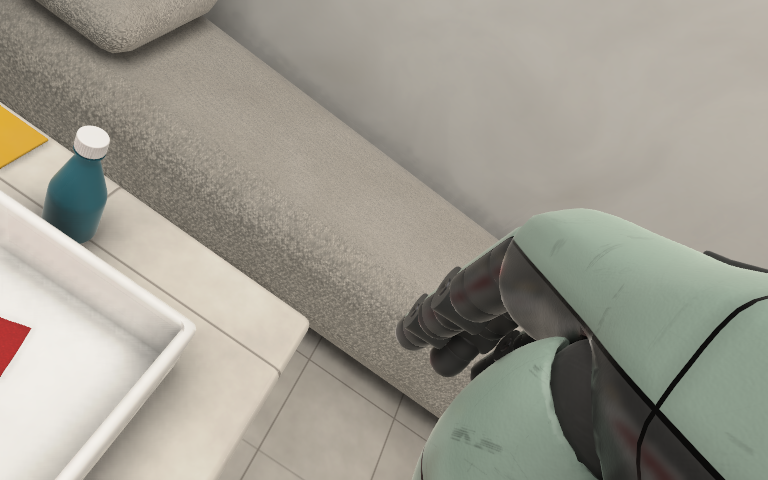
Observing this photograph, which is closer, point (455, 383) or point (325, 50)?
point (455, 383)

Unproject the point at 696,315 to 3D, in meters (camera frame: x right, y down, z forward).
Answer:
(0.038, 0.009, 0.070)

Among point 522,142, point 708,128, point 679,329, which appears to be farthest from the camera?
point 522,142

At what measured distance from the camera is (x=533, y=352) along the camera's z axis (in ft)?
0.299

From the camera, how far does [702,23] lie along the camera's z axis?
4.650ft

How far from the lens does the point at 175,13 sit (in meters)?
1.442

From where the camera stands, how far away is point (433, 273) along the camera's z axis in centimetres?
152.2

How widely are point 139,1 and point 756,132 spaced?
157.8 centimetres

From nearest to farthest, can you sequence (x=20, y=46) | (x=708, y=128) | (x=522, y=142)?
(x=20, y=46), (x=708, y=128), (x=522, y=142)

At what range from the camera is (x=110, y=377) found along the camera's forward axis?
1.771ft

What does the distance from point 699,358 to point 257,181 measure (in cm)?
140.1

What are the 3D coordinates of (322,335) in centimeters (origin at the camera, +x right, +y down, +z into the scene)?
(-17.1, 26.5, 160.9)

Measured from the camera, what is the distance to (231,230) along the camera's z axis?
4.783ft

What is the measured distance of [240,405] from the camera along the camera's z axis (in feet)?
1.978

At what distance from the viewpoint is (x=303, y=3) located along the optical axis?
5.618 ft

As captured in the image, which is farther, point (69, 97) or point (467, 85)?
point (467, 85)

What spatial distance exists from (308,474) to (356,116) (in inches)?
42.54

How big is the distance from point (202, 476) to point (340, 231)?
941mm

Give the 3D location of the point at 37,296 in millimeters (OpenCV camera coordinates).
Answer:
(-328, 53, 548)

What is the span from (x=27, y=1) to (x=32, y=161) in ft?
3.138

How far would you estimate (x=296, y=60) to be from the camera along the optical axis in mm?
1828

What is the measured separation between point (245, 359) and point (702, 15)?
4.535 ft

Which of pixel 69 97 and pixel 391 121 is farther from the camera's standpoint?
pixel 391 121
